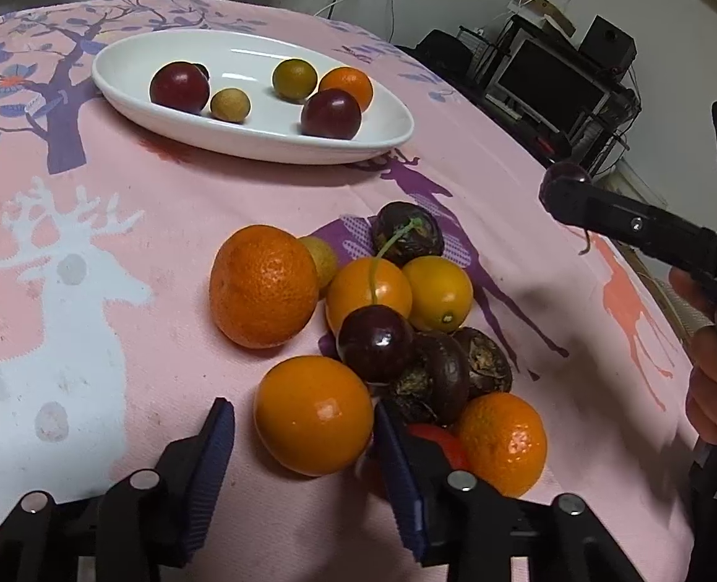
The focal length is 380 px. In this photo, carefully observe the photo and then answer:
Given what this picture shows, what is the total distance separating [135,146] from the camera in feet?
0.583

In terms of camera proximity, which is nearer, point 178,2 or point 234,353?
point 234,353

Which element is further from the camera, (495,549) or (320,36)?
(320,36)

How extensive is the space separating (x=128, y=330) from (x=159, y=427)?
40 mm

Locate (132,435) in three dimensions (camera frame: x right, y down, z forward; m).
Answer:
(-0.071, 0.046, 0.099)

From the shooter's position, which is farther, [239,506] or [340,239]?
[340,239]

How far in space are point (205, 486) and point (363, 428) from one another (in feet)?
0.159

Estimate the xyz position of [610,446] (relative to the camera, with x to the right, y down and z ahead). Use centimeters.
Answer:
(16.9, 9.5, 19.3)

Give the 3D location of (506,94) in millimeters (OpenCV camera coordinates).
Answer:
(657, -835, 1391)

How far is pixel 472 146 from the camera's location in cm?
40.1

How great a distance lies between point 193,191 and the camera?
177 mm

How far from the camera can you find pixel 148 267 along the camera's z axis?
0.462 feet

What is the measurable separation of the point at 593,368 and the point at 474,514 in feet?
0.744

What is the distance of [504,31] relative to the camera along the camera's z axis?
4.299 ft

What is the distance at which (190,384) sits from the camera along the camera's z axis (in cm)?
12.0

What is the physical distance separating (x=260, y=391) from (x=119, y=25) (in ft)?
1.562

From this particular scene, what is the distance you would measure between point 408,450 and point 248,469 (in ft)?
0.178

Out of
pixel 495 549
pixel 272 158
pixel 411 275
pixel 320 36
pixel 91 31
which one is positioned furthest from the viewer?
pixel 320 36

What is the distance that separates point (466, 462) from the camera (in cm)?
12.0

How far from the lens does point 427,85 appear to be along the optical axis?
1.646ft

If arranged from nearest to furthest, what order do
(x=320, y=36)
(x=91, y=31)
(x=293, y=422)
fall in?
(x=293, y=422) < (x=91, y=31) < (x=320, y=36)

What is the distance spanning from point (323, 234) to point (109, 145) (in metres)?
0.135

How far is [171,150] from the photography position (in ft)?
0.621
